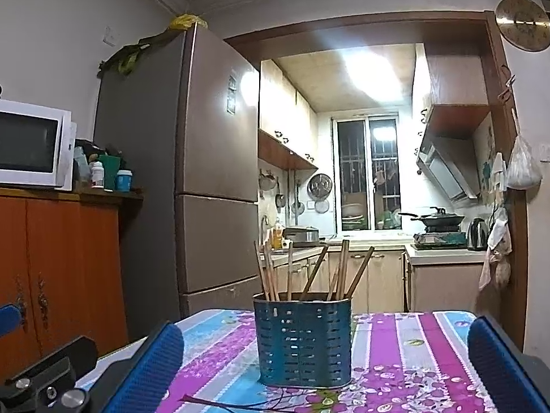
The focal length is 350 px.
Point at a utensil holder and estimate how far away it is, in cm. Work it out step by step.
Pixel: (303, 339)
Endpoints: (257, 340), (351, 340)
Size in the image = 351 - 257 = 94 px
Actual size ~ 14.2 cm
Depth = focal length * actual size / size in the image = 350 * 14.2 / 94 = 52.9 cm
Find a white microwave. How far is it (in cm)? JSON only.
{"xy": [33, 160], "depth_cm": 71.9}
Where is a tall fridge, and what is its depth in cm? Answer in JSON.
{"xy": [181, 119], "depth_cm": 113.9}
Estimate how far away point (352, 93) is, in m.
3.406
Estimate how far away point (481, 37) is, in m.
1.674
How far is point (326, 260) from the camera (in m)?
3.382
